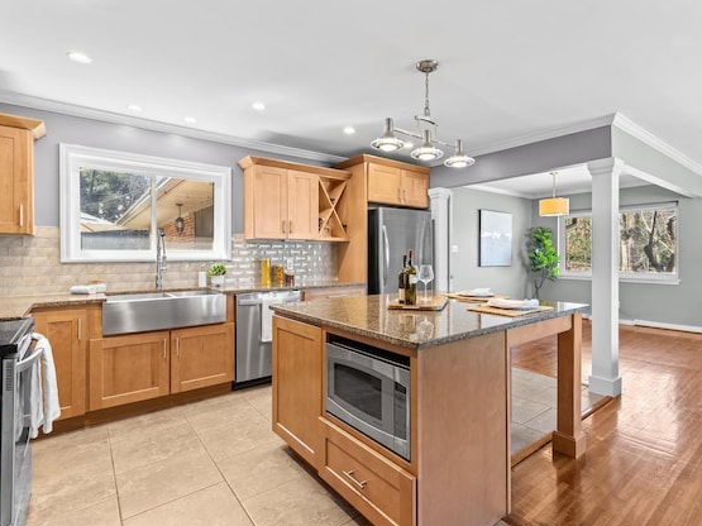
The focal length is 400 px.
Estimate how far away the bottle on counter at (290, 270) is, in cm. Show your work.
Opposite edges: (288, 257), (289, 286)
True size ≈ 33.1 cm
Apparent size = √((289 − 288)² + (286 − 257)²) = 29 px
Depth = focal length × true size ÷ apparent size = 400 × 33.1 ÷ 29 = 456.6 cm
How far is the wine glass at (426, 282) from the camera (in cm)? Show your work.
Opposite edges: (425, 264), (425, 301)
True size ≈ 21.6 cm
Apparent size = 301 − 264 = 37 px
Depth = focal length × true size ÷ apparent size = 400 × 21.6 ÷ 37 = 233.5 cm
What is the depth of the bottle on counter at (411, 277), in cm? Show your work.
Opposite edges: (410, 249), (409, 305)
True size ≈ 32.9 cm
Apparent size = √((410 − 409)² + (305 − 249)²) = 56 px
Depth = focal length × true size ÷ apparent size = 400 × 32.9 ÷ 56 = 235.0 cm
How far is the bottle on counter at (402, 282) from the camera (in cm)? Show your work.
Opposite edges: (403, 255), (400, 303)
True size ≈ 29.2 cm
Apparent size = √((403 − 400)² + (303 − 255)²) = 48 px
Depth = focal length × true size ÷ apparent size = 400 × 29.2 ÷ 48 = 243.3 cm
